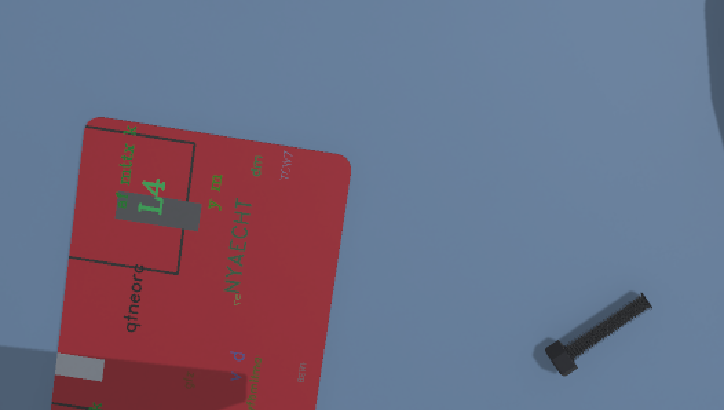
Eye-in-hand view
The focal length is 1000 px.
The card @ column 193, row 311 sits 20.7 centimeters from the camera.
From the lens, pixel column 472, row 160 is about 19.9 centimeters away.
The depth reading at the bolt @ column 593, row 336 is 19.8 centimeters.
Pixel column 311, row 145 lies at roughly 20.1 centimeters from the camera.
